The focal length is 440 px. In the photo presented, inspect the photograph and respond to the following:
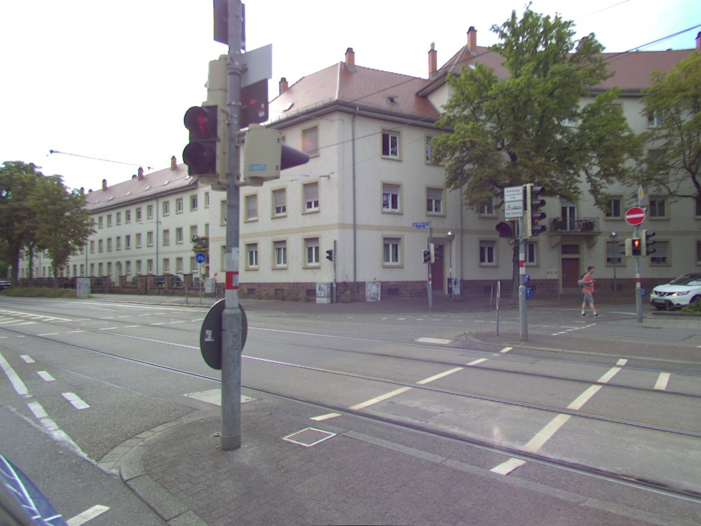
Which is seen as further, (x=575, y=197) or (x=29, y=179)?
(x=29, y=179)

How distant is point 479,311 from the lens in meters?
19.9

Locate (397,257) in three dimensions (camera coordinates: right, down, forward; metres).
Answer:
(2.69, -0.31, 25.10)

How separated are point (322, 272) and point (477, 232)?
10.3 m

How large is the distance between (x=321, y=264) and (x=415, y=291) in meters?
5.74

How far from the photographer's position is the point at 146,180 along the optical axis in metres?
58.8

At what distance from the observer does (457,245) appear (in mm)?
26498

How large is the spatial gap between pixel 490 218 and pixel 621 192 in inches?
381

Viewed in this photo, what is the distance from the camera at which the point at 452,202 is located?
2643 cm

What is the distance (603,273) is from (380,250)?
15749 mm

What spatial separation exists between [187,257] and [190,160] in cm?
4317

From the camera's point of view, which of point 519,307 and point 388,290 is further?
point 388,290

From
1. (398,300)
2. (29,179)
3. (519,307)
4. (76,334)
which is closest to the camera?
(76,334)

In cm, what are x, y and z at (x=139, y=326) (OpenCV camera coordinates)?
(-666, 195, 1406)

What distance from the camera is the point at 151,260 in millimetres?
49005

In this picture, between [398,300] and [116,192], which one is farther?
[116,192]

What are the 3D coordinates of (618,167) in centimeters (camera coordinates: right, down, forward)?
(1268, -440, 2023)

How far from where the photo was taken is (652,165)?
28.8 m

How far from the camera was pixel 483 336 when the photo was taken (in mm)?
9779

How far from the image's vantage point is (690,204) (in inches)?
1122

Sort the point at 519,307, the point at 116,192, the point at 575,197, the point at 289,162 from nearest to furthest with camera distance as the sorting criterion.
1. the point at 289,162
2. the point at 519,307
3. the point at 575,197
4. the point at 116,192

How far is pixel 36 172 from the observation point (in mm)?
46824

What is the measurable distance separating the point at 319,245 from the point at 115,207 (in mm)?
40895
